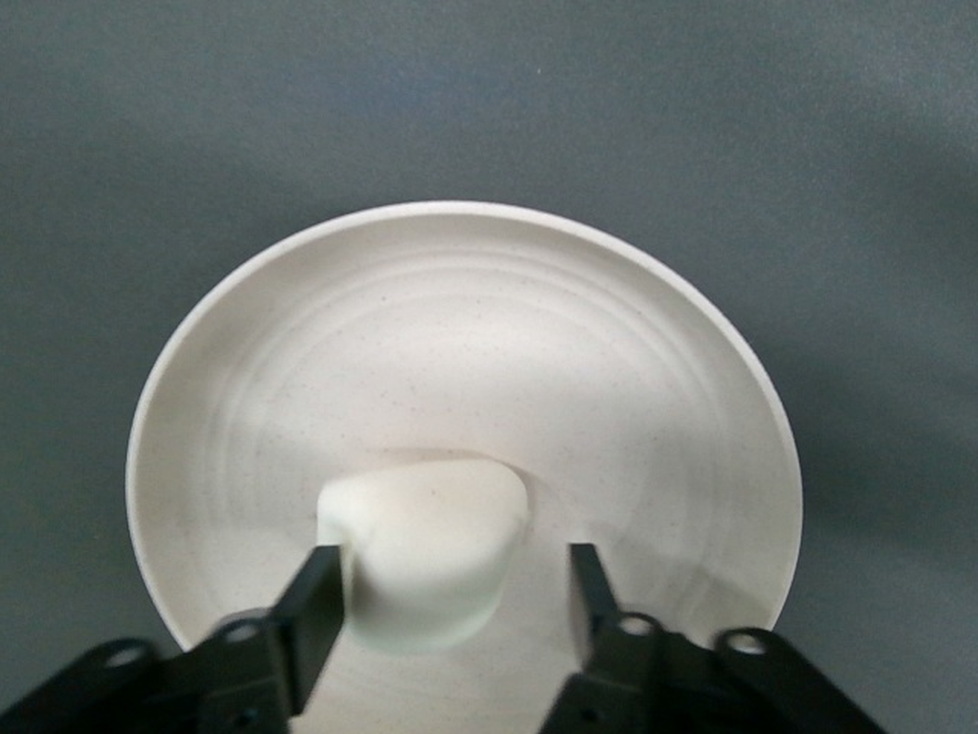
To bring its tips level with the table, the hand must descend 4.5cm.
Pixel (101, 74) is 0.0cm above the table.
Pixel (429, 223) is 1.9cm above the table.
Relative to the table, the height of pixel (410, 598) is 5.1cm.
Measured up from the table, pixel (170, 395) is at 2.4cm.
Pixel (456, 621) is 4.6cm above the table.
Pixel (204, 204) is 0.0cm above the table.
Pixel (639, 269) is 1.9cm above the table.
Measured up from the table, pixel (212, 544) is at 1.6cm.
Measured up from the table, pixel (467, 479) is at 1.7cm.
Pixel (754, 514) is 1.9cm above the table.
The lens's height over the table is 18.0cm.
